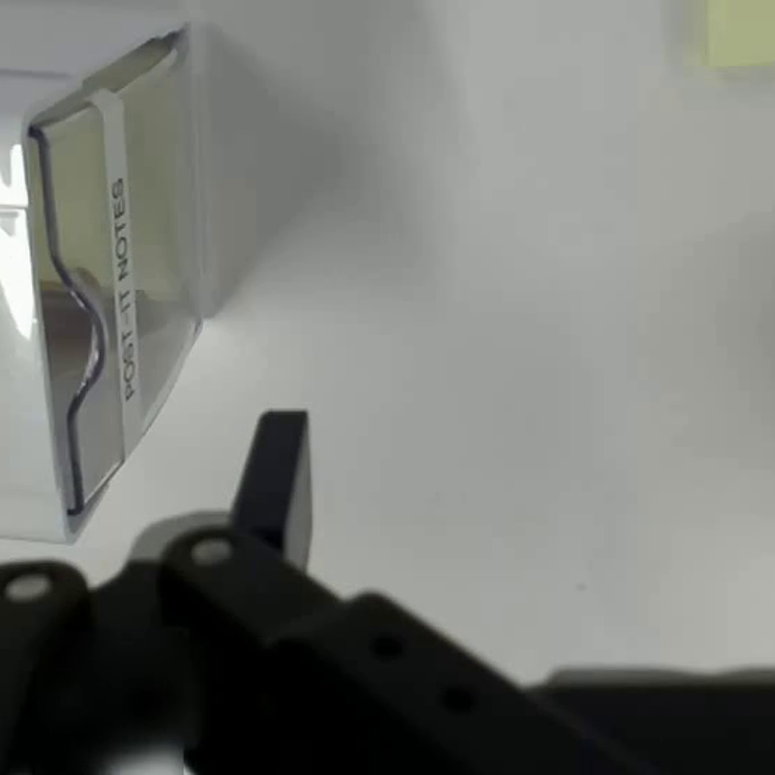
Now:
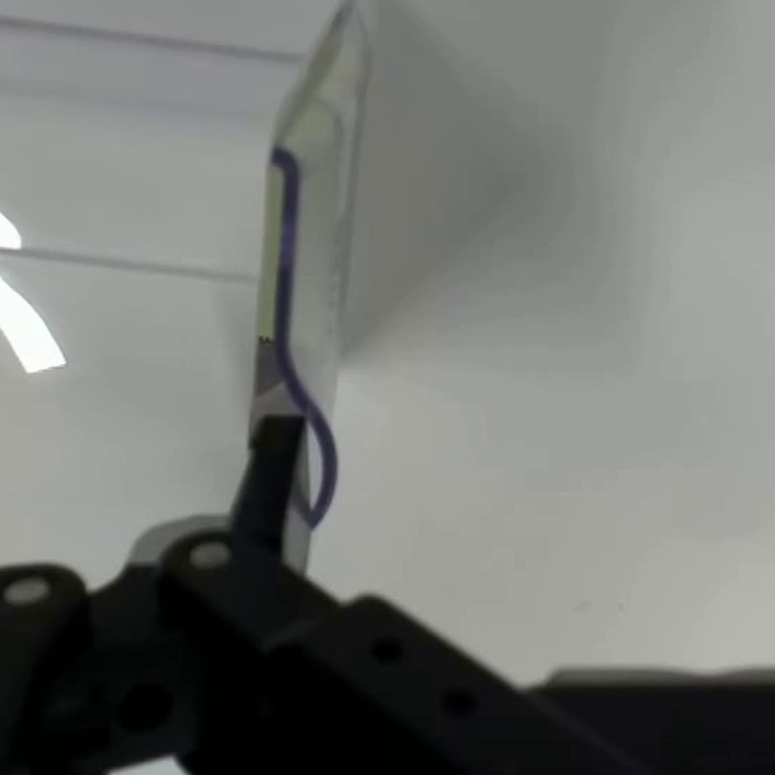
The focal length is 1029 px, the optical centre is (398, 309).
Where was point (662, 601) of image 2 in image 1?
[496, 490]
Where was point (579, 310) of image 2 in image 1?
[386, 252]
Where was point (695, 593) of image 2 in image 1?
[521, 481]
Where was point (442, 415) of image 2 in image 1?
[296, 345]
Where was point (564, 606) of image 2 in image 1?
[419, 499]
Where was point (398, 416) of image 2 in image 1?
[264, 349]
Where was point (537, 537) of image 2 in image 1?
[387, 442]
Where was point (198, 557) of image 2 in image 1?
on the gripper
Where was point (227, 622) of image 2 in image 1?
on the gripper
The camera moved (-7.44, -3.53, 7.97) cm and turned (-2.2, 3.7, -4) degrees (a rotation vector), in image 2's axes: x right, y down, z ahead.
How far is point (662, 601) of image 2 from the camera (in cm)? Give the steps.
Same point in image 1: (496, 490)
Lens distortion: small
With the camera's turn undone = (496, 490) rotated by (2.2, -3.7, 4) degrees = (418, 453)
Shift in x = 418 - 662 = -244 px
Pixels from centre = 418 - 398 = 20 px
Depth = (focal length * move right - pixels from centre * move ahead) / shift = (1029 * (-7.44) - 20 * 7.97) / (-244) = (-7655.76 - 159.4) / (-244) = -7815.16 / (-244) = 32.0 cm
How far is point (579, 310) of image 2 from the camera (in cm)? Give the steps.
Same point in image 1: (386, 252)
Lens distortion: small
With the camera's turn undone = (386, 252) rotated by (2.2, -3.7, 4) degrees = (325, 209)
Shift in x = 325 - 579 = -254 px
Pixels from centre = 325 - 398 = -73 px
Depth = (focal length * move right - pixels from centre * move ahead) / shift = (1029 * (-7.44) - (-73) * 7.97) / (-254) = (-7655.76 - (-581.81)) / (-254) = -7073.95 / (-254) = 27.9 cm
